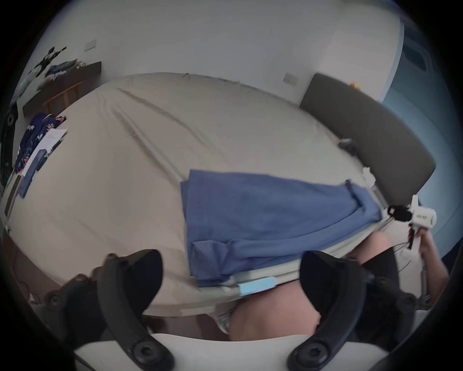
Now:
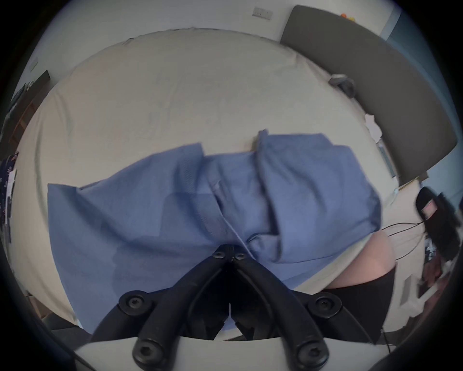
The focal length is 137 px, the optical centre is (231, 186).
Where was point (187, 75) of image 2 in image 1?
[274, 137]
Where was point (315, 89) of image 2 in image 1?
[331, 154]
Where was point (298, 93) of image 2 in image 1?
[324, 157]
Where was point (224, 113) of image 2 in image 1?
[302, 167]
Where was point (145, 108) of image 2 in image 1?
[266, 152]
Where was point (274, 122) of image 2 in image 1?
[320, 174]
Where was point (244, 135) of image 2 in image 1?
[312, 178]
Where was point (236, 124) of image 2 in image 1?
[308, 173]
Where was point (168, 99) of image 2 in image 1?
[275, 151]
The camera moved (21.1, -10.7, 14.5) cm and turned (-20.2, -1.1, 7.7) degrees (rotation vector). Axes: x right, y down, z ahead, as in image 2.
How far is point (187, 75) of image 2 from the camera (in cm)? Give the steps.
Match in image 1: (274, 137)
Lens distortion: too large to triangulate
Depth ≈ 20.8 cm
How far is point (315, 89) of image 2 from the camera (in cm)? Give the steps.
Match in image 1: (331, 154)
Lens distortion: too large to triangulate
Depth ≈ 30.6 cm
